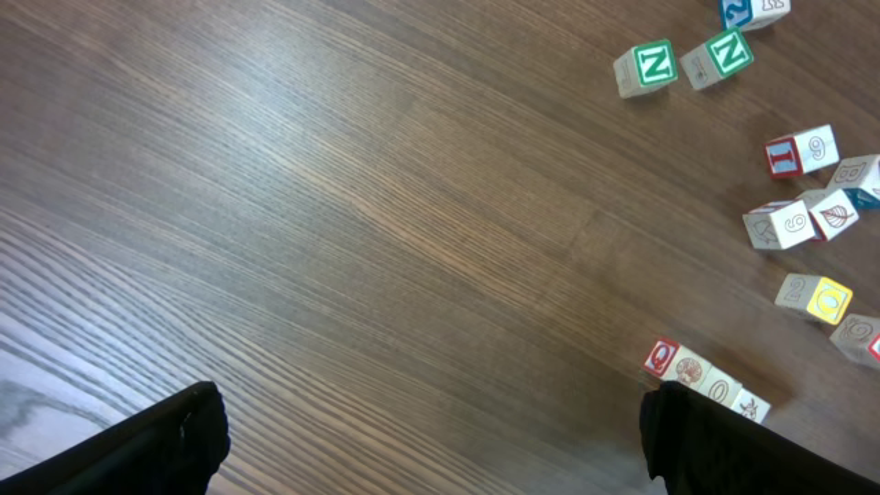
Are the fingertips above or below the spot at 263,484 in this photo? The fingertips appear above the spot at 263,484 in the photo.
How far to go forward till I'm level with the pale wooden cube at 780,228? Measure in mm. 236 mm or so.
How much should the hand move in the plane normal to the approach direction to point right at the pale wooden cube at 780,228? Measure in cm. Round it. Go 26 cm right and 6 cm down.
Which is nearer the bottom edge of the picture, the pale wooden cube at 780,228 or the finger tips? The finger tips are nearer the bottom of the picture than the pale wooden cube at 780,228.
